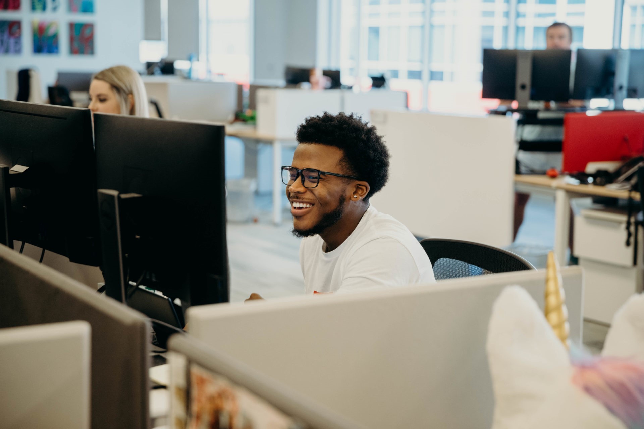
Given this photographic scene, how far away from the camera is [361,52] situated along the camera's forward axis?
8.64 m

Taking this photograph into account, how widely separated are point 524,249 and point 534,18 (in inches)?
133

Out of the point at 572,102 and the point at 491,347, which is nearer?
the point at 491,347

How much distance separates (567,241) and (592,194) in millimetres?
261

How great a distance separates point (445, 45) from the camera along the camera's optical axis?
7641 millimetres

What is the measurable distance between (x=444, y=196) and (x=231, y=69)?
805 cm

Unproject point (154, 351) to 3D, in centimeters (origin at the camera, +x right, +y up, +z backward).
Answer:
(-32, -26, -134)

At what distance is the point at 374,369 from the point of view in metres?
0.76

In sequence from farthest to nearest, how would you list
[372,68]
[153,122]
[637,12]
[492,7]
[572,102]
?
1. [372,68]
2. [492,7]
3. [637,12]
4. [572,102]
5. [153,122]

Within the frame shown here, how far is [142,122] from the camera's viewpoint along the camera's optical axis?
4.19ft

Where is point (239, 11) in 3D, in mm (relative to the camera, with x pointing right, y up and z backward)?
(-1258, 3091, -10812)

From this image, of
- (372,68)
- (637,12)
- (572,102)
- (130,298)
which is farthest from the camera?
(372,68)

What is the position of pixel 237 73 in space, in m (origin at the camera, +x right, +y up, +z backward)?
(-1.33, 2.23, -11.23)

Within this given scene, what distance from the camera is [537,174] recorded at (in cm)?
371

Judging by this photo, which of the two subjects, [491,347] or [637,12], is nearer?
[491,347]

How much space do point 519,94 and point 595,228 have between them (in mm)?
1388

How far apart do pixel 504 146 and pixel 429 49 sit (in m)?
4.48

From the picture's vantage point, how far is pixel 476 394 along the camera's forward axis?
83 centimetres

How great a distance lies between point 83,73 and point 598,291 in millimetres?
4701

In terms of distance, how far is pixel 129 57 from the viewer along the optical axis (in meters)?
8.46

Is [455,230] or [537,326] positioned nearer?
[537,326]

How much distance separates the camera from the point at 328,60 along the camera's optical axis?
29.7 feet

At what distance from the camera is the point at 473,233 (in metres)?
3.76
